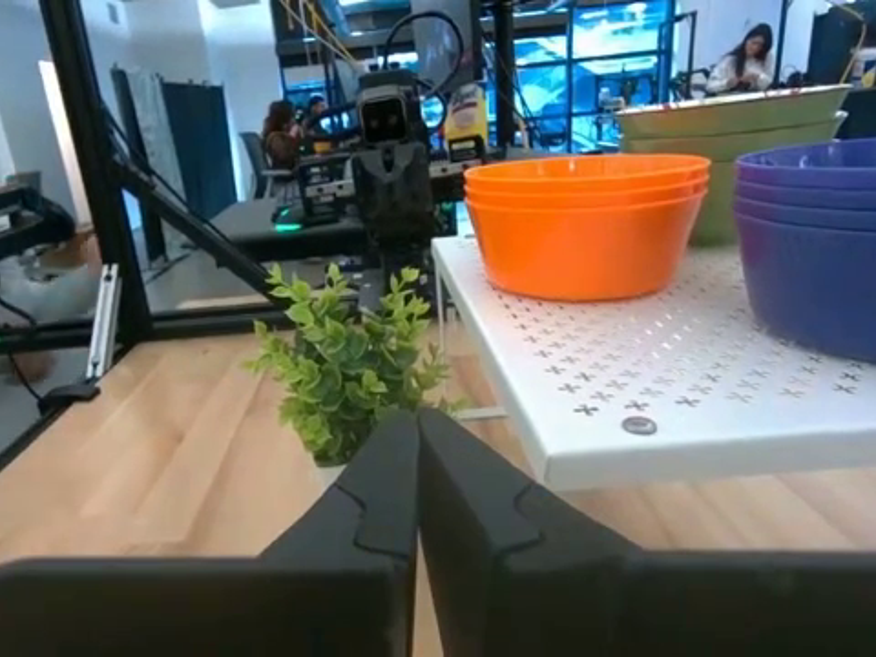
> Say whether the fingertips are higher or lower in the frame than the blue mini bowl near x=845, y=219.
lower
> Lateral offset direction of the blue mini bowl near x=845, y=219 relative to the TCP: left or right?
right
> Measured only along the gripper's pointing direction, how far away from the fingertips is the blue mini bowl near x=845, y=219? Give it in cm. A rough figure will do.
9 centimeters
